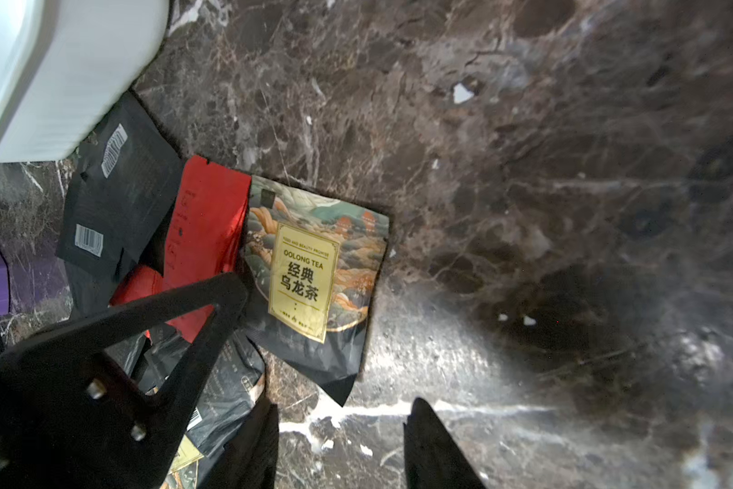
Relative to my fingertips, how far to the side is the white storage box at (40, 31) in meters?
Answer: 0.134 meters left.
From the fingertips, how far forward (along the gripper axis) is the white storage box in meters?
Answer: 0.095 meters.
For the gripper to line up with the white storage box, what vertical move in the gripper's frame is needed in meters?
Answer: 0.103 meters up.
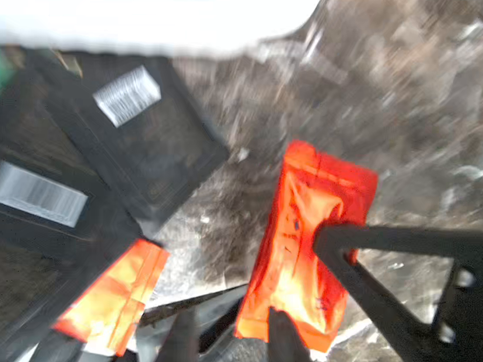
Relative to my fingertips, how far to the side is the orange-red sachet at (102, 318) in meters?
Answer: 0.071 meters left.
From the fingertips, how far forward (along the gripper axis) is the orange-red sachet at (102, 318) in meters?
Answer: 0.040 meters.
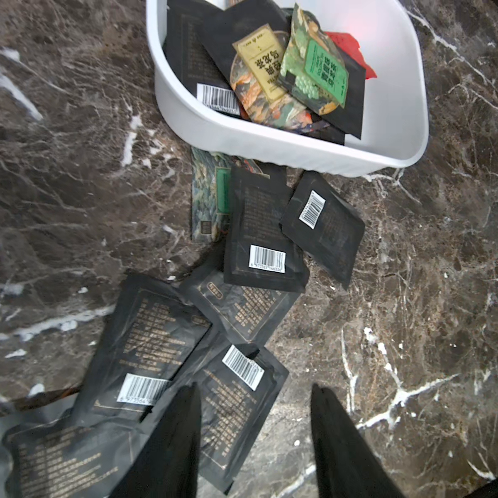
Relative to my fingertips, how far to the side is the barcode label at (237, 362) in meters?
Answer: 0.019 meters left.
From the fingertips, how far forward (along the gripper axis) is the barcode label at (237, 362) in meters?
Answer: 0.090 meters.
